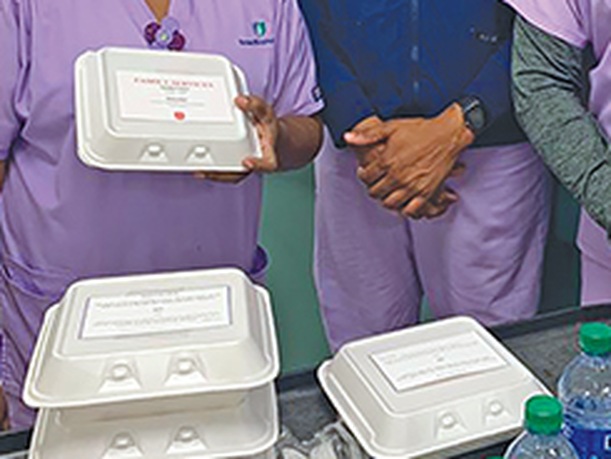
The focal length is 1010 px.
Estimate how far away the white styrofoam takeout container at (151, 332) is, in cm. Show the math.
Endpoints: (33, 351), (275, 327)
Real size ≈ 23.1 cm
Size in pixels = √((275 - 33)² + (351 - 327)²) = 243 px
Depth = focal length × real size / size in pixels = 1010 × 23.1 / 243 = 96.0 cm
